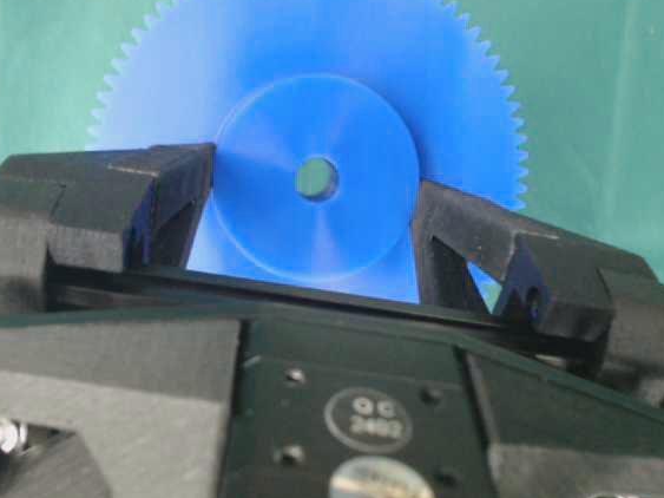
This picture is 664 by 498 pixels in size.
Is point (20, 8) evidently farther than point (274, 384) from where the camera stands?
Yes

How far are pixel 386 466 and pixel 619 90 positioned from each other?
0.808 ft

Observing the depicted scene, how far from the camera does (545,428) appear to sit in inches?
3.64

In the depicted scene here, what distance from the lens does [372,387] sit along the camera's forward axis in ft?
0.301

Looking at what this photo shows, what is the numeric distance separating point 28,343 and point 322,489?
4.1cm

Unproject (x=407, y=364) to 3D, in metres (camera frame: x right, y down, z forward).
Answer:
(0.010, 0.015, 0.097)

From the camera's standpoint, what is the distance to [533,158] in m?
0.292

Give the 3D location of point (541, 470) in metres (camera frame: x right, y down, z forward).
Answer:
(0.024, 0.026, 0.089)

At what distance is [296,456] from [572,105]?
0.241 metres

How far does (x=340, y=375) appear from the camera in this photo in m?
0.093

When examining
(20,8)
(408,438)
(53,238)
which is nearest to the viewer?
(408,438)

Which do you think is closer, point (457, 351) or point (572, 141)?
point (457, 351)

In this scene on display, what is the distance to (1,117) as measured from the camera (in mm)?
270

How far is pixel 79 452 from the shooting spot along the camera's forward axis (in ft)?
0.317

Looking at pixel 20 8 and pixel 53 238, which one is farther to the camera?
pixel 20 8

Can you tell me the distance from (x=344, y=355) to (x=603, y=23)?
0.231 meters

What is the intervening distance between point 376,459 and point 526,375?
29mm

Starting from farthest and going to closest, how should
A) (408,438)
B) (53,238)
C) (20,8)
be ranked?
(20,8), (53,238), (408,438)

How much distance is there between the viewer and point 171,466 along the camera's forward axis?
8.7 centimetres

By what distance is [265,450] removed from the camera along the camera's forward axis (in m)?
0.081

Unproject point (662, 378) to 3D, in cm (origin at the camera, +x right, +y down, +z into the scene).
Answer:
(5.1, 2.0, 11.9)

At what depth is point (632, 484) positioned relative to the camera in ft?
0.298

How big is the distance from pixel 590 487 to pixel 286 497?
38 millimetres
